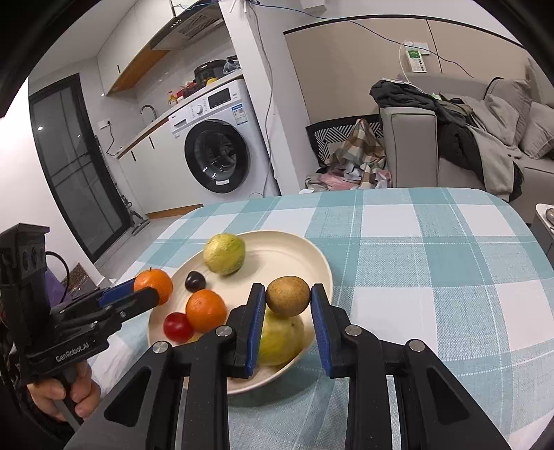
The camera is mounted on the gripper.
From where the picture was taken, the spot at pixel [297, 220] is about 29.8 cm away.
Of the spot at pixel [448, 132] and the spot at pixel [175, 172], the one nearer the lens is the spot at pixel [448, 132].
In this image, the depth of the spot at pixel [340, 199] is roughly 31.5 cm.
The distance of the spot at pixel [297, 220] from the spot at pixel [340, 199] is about 7.8 cm.
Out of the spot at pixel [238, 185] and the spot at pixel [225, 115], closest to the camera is the spot at pixel [225, 115].
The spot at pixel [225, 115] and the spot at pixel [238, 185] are 41.2 cm apart.
